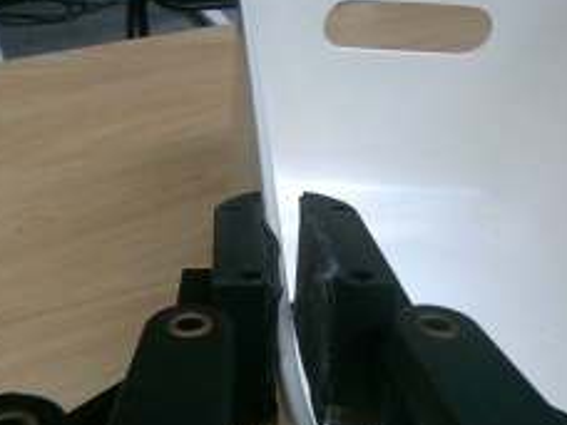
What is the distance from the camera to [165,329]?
2.75 inches

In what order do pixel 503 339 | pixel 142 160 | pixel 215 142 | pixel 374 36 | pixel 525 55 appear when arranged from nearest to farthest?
pixel 503 339
pixel 525 55
pixel 142 160
pixel 215 142
pixel 374 36

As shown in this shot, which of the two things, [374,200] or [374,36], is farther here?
[374,36]

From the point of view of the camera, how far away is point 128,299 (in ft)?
0.833

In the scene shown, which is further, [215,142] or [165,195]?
[215,142]

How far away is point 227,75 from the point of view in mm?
424

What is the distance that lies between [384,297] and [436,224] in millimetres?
237

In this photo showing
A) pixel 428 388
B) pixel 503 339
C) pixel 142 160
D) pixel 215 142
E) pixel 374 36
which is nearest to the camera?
pixel 428 388

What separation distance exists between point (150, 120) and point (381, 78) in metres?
0.165

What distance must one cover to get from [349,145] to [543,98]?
10.1 cm

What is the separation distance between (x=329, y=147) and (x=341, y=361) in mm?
227

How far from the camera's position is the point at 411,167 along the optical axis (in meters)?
0.313

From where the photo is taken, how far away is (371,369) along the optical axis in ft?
0.267

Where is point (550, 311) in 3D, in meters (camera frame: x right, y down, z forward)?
(0.128, 0.048, 0.273)

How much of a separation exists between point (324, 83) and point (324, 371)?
220mm

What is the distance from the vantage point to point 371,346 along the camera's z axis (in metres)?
0.081

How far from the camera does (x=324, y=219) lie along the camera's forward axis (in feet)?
0.317

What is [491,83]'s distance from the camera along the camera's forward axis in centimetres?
29.5

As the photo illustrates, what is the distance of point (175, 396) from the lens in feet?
0.193

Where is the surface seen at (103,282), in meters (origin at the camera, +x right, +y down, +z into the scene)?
(-0.090, 0.035, 0.260)

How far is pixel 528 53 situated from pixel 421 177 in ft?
0.267

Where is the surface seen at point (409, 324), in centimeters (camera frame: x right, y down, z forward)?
(1.7, 1.5, 7.4)

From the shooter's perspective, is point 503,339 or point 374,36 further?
point 374,36
